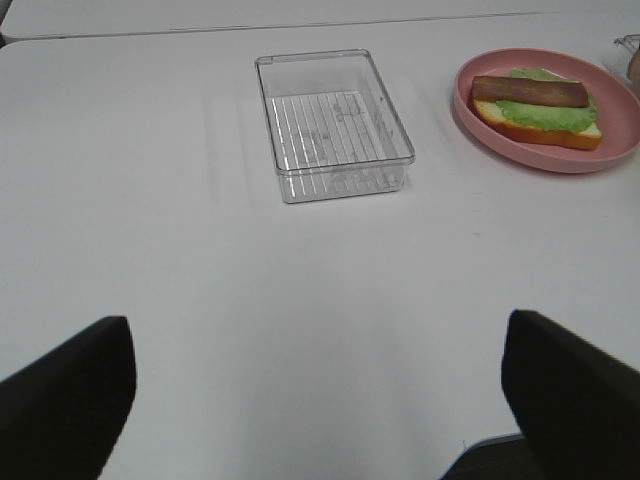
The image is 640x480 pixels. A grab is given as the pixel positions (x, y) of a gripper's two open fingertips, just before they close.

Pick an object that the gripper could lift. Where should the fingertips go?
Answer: [[358, 109], [397, 104]]

